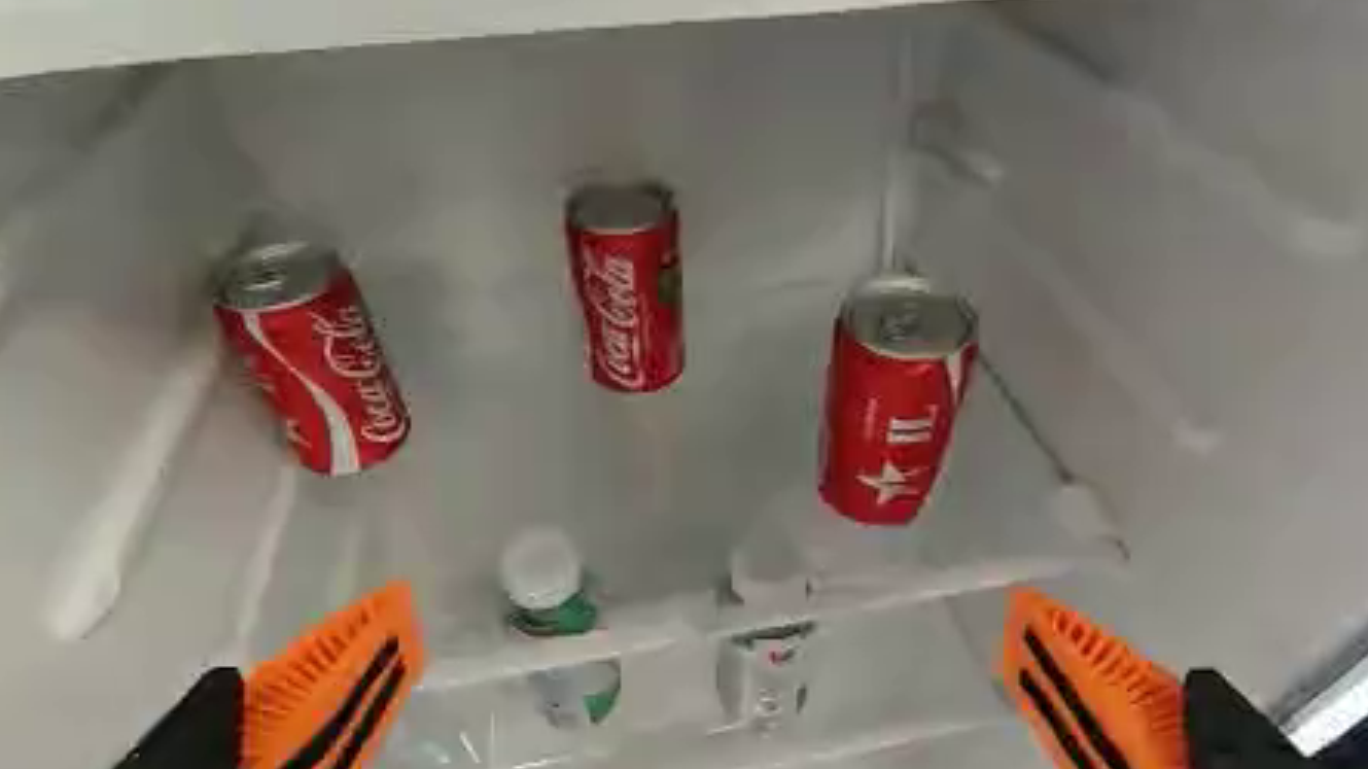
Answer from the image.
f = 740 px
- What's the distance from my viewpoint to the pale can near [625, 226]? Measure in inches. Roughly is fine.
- 14 inches
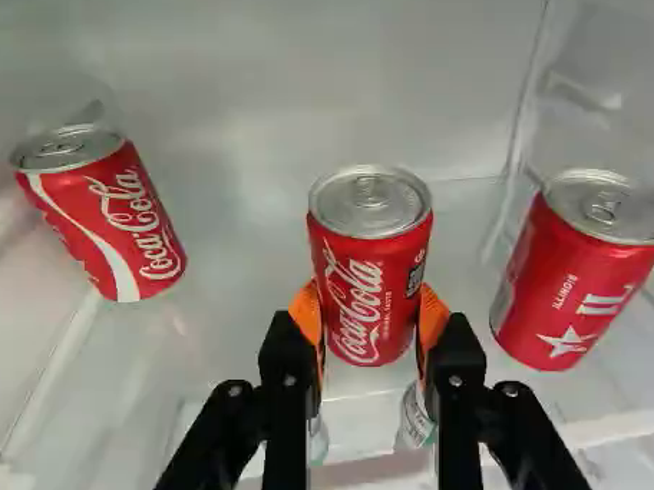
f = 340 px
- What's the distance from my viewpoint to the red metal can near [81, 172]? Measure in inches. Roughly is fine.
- 7 inches
